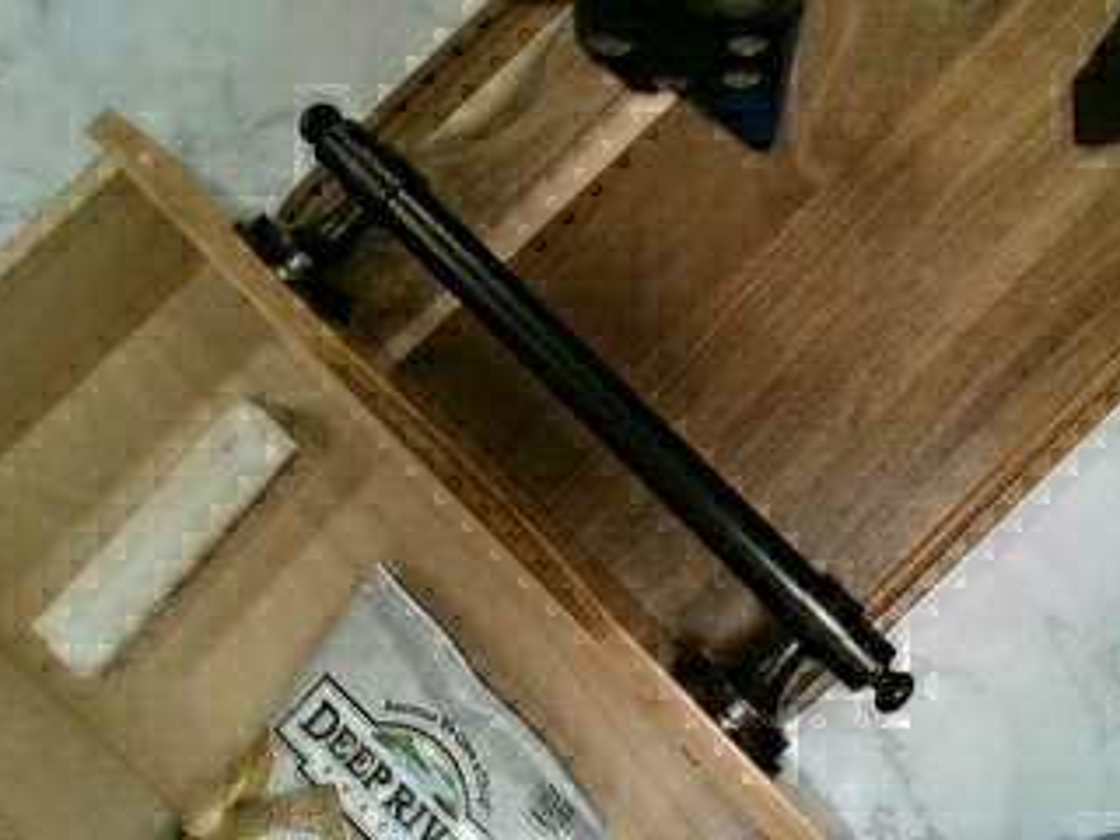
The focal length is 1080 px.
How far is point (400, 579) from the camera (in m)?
0.428
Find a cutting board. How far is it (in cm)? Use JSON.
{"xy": [939, 330], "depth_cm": 45.2}
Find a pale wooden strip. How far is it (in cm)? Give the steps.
Position in the image: (169, 533)
Endpoints: (60, 655), (271, 417)
Size in pixels = √((271 − 60)² + (655 − 417)²) = 318 px
Physical size ≈ 11.4 cm
Distance = focal length × physical size ÷ size in pixels = 1080 × 11.4 ÷ 318 = 38.7 cm
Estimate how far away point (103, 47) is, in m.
0.483
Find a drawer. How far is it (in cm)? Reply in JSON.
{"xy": [64, 351], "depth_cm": 43.0}
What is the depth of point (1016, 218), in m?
0.457
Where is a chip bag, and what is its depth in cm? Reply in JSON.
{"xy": [411, 750], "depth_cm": 39.6}
